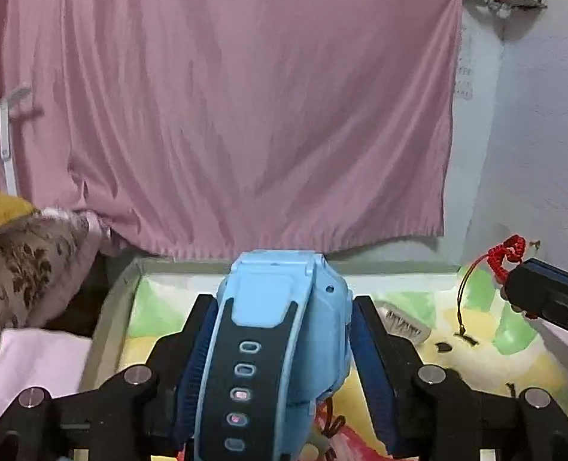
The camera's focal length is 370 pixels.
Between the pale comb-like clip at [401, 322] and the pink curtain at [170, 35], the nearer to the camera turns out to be the pale comb-like clip.
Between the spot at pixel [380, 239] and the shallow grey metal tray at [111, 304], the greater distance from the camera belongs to the spot at pixel [380, 239].
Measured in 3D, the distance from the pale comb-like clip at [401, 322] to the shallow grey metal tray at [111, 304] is 22.0 cm.
